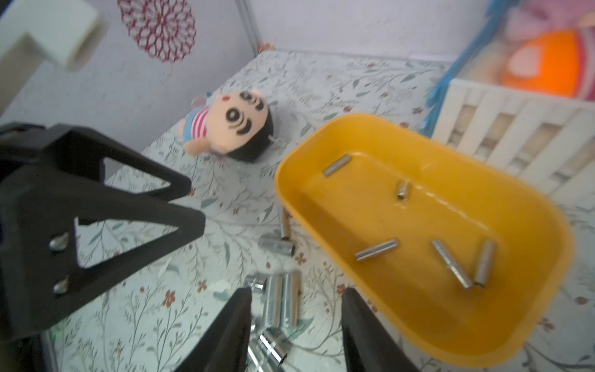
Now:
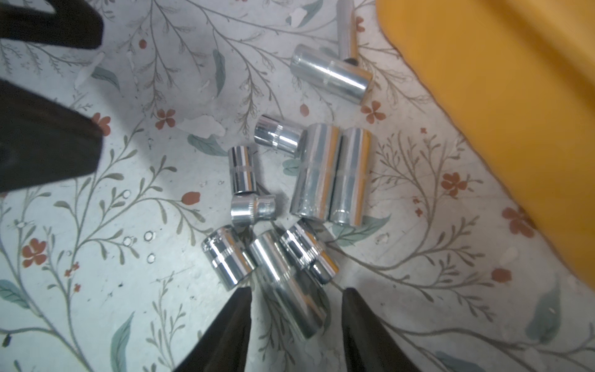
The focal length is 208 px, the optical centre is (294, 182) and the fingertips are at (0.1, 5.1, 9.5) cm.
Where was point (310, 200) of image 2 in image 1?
[270, 317]
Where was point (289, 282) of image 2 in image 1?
[264, 365]
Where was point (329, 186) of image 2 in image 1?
[279, 307]
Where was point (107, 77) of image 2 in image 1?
[173, 269]
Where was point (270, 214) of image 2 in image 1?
[254, 329]
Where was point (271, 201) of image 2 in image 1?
[253, 322]
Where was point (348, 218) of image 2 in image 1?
[287, 323]
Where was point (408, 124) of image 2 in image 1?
[317, 261]
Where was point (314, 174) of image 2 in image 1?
[270, 303]
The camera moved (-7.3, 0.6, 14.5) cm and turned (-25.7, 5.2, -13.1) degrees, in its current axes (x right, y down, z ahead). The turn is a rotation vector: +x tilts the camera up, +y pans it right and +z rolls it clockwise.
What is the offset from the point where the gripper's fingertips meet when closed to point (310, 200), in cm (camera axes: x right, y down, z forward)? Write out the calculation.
Same point in image 1: (270, 317)
Lens distortion: small
Without the rotation = (270, 317) rotated by (25.7, -5.2, 13.1) degrees = (239, 201)
Disparity in x = 239 − 310 = -71 px
Pixels from centre = 239 − 294 = -55 px
Depth = (focal length × move right − pixels from centre × move ahead) ÷ disparity = (208 × (-7.3) − (-55) × 14.5) ÷ (-71) = (-1518.4 − (-797.5)) ÷ (-71) = -720.9 ÷ (-71) = 10.2 cm
Right of the camera = (x − centre x) × depth ÷ focal length = (310 − 294) × 10.2 ÷ 208 = 0.8 cm
Down from the camera = (y − centre y) × depth ÷ focal length = (200 − 182) × 10.2 ÷ 208 = 0.9 cm
From the fingertips = (right, down, depth) − fingertips = (0.8, 0.9, 10.2) − (0.1, 5.1, 9.5) = (0.7, -4.2, 0.7) cm
Between the fingers? no
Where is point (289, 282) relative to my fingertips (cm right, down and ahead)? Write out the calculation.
Same point in image 1: (264, 365)
Lens distortion: small
Without the rotation = (264, 365) rotated by (25.7, -5.2, 13.1) degrees = (229, 233)
Disparity in x = 229 − 289 = -60 px
Pixels from centre = 229 − 294 = -65 px
Depth = (focal length × move right − pixels from centre × move ahead) ÷ disparity = (208 × (-7.3) − (-65) × 14.5) ÷ (-60) = (-1518.4 − (-942.5)) ÷ (-60) = -575.9 ÷ (-60) = 9.6 cm
Right of the camera ≈ -0.2 cm
Down from the camera ≈ 4.3 cm
From the fingertips = (right, down, depth) − fingertips = (-0.2, 4.3, 9.6) − (0.1, 5.1, 9.5) = (-0.3, -0.8, 0.1) cm
Between the fingers? yes
